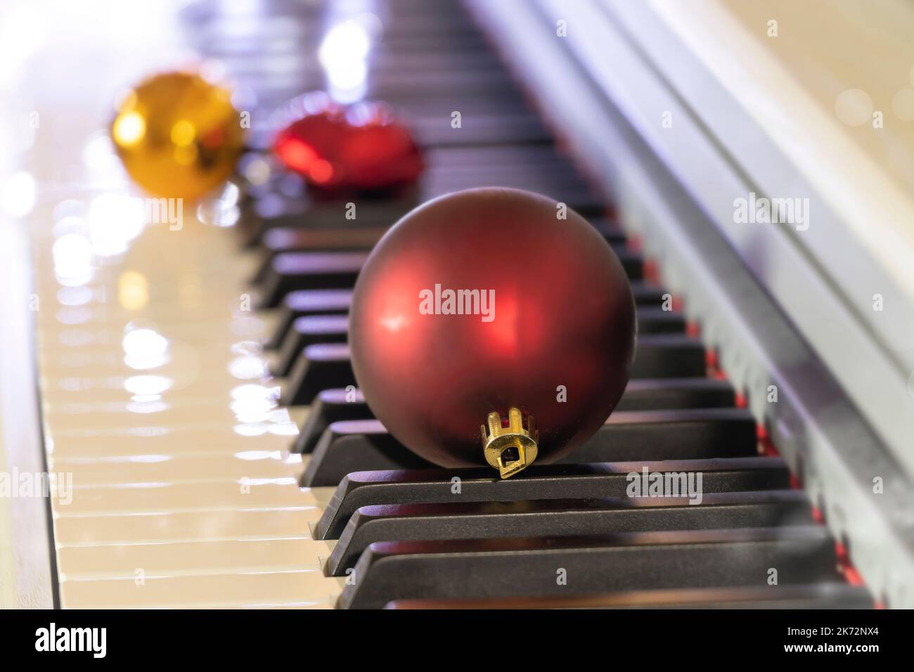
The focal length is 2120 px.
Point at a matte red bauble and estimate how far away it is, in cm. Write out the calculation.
Pixel: (492, 331)
Edge pixels: (352, 334), (634, 325)
Apparent span = √((634 − 352)² + (334 − 325)²) = 282 px
Actual span ≈ 5.6 cm
Distance from the camera = focal length × actual span / apparent span = 2120 × 5.6 / 282 = 42.1 cm
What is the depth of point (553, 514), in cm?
41.8
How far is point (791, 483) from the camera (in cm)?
44.1
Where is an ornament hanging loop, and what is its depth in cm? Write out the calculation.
Pixel: (510, 443)
Edge pixels: (508, 477), (512, 407)
Apparent span = √((512 − 508)² + (477 − 407)²) = 70 px
Actual span ≈ 1.4 cm
Distance from the camera = focal length × actual span / apparent span = 2120 × 1.4 / 70 = 42.4 cm
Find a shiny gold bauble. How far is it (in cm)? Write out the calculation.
Pixel: (178, 136)
Edge pixels: (119, 106), (235, 163)
Apparent span = √((235 − 119)² + (163 − 106)²) = 129 px
Actual span ≈ 3.8 cm
Distance from the camera = focal length × actual span / apparent span = 2120 × 3.8 / 129 = 62.4 cm
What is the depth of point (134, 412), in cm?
49.8
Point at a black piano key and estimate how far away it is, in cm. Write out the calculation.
Pixel: (590, 566)
Edge pixels: (344, 588), (834, 555)
Apparent span = √((834 − 344)² + (588 − 555)²) = 491 px
Actual span ≈ 9.3 cm
Distance from the camera = focal length × actual span / apparent span = 2120 × 9.3 / 491 = 40.2 cm
